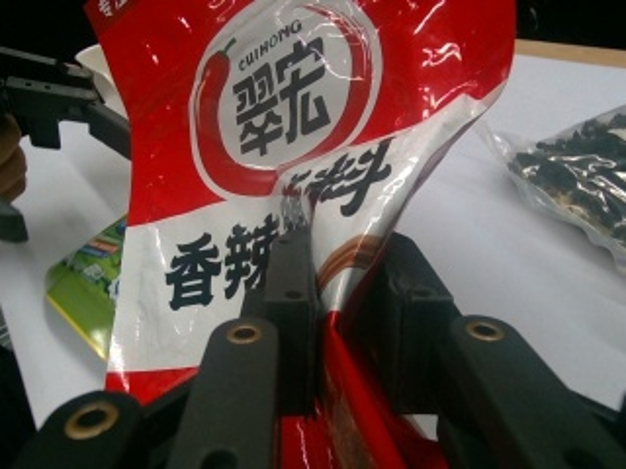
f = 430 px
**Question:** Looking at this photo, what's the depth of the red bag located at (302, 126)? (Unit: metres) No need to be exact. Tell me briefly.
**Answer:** The estimated depth of the red bag located at (302, 126) from the camera is 0.13 metres.

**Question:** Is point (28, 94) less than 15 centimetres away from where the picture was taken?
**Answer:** No

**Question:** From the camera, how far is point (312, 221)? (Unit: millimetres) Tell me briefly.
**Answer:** From where the picture was taken, point (312, 221) is about 100 millimetres away.

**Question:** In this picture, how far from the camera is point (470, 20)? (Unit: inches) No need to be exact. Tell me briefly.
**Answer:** Point (470, 20) lies at roughly 4 inches from the camera.

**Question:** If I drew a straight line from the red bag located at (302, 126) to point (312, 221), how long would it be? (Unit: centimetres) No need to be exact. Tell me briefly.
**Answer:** As the crow flies, the red bag located at (302, 126) to point (312, 221) is 4 centimetres.

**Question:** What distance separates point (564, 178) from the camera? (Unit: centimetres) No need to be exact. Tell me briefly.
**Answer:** The distance between the lens and point (564, 178) is 24 centimetres.

